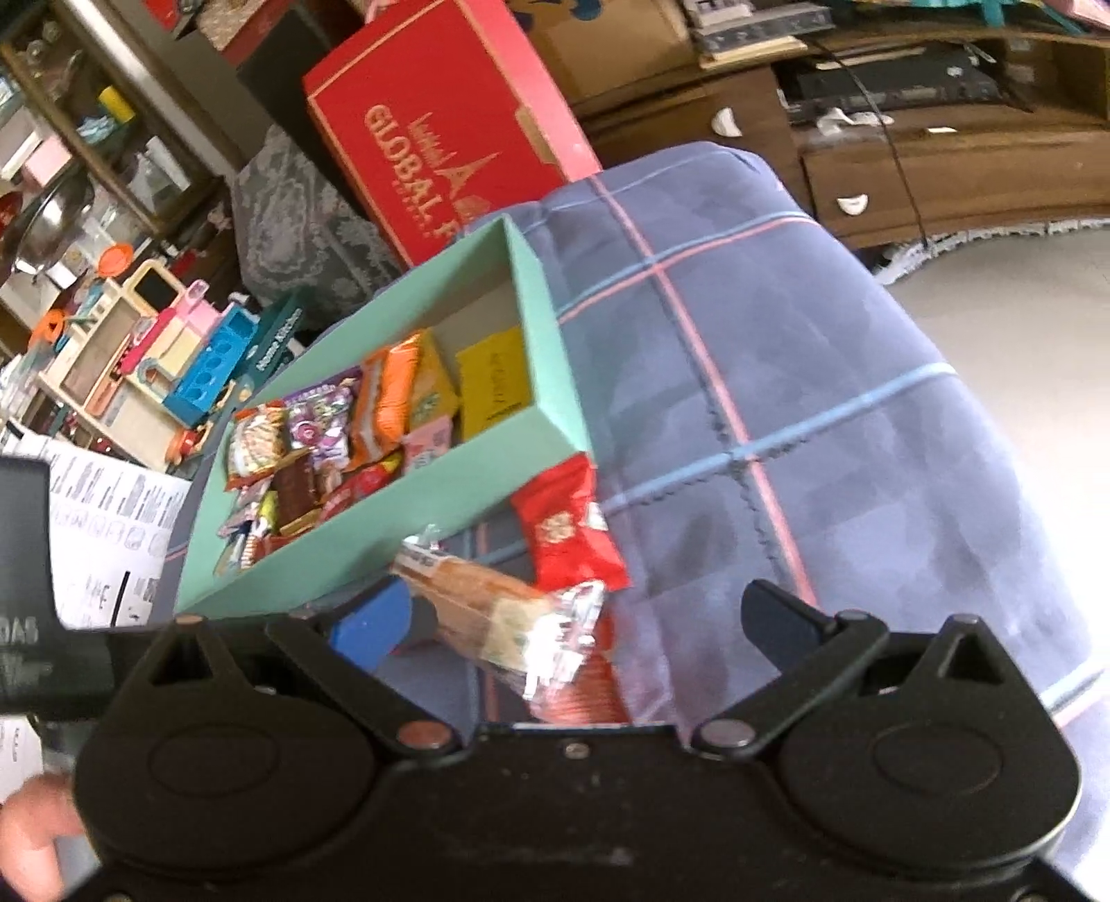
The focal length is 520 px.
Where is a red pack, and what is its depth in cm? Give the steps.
Position in the image: (568, 537)
Edges: (528, 543), (604, 519)
Apparent size = sqrt((604 - 528)^2 + (543 - 519)^2) = 80 px
Physical size: about 3.8 cm
Depth = focal length * physical size / apparent size = 520 * 3.8 / 80 = 24.7 cm
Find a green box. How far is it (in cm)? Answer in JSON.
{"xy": [483, 286], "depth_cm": 43.1}
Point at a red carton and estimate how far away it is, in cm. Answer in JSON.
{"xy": [441, 114], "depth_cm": 57.2}
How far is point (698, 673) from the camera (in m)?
0.189
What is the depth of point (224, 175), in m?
1.102
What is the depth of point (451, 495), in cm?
27.2
